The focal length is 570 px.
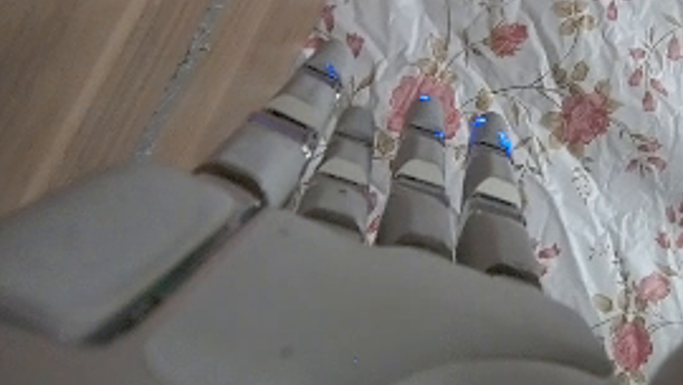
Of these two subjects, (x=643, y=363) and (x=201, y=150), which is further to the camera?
(x=643, y=363)

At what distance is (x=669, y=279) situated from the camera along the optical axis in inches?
22.70

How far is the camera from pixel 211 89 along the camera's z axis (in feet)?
1.327

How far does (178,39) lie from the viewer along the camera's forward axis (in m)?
0.320

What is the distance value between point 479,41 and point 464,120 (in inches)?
3.13

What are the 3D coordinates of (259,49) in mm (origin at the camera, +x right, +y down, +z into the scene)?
(-59, -103, 457)

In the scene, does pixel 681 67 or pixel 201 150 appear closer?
pixel 201 150

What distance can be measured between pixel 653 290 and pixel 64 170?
0.553 metres

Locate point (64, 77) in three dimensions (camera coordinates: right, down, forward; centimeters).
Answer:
(-10.1, -4.3, 24.9)

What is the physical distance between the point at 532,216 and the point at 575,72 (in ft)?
0.495

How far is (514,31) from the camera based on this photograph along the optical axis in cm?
56.5

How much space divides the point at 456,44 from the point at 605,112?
17.6 cm

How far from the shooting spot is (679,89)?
0.546 metres

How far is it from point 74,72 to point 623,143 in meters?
0.511

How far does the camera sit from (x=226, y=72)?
1.360 feet

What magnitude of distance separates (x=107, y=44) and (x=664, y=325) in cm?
57.8

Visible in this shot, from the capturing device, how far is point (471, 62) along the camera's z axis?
58.3 centimetres

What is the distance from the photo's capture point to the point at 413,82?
584 mm

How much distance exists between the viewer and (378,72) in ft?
1.920

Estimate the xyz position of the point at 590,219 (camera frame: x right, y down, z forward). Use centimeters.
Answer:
(27.0, 2.9, 57.9)
